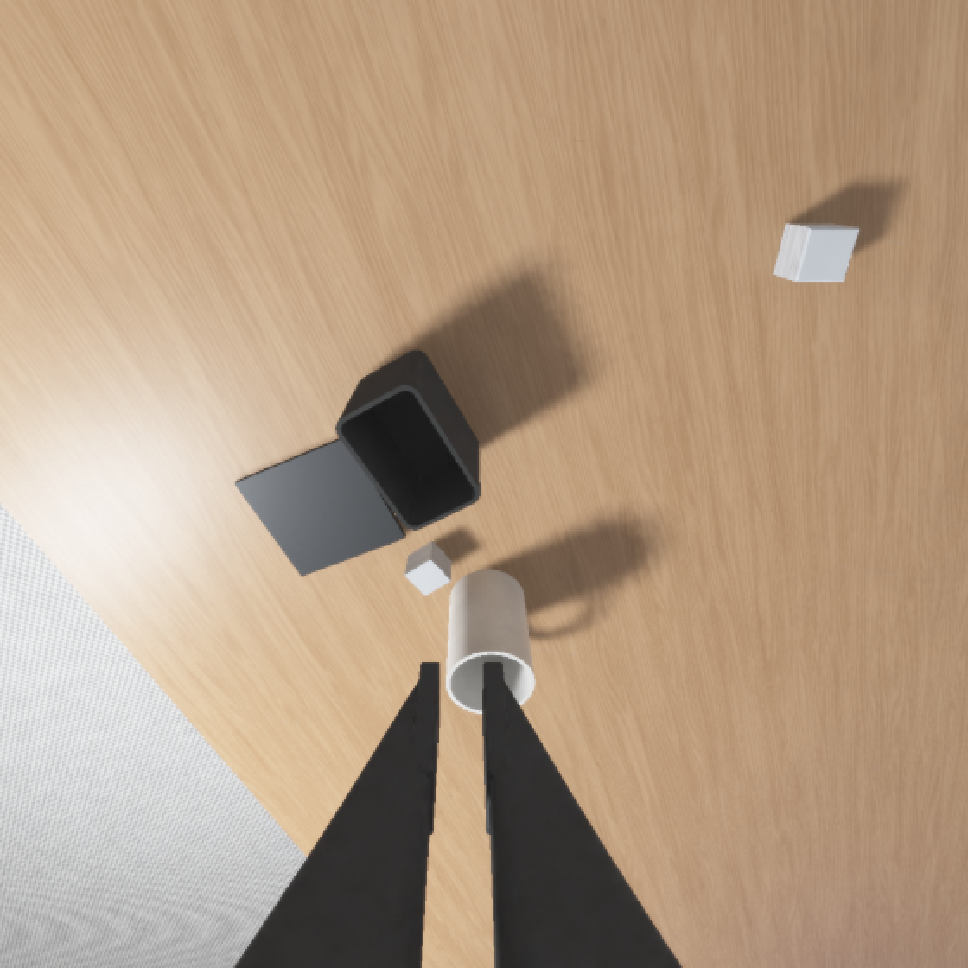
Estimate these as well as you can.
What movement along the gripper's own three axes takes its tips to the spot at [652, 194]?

12.0cm to the right, 14.6cm up and 27.5cm forward, gripper frame.

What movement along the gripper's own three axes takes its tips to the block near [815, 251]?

21.4cm to the right, 11.2cm up and 24.8cm forward, gripper frame.

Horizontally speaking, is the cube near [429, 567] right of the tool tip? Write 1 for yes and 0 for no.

0

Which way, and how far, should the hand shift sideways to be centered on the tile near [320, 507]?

It's 11.6cm to the left.

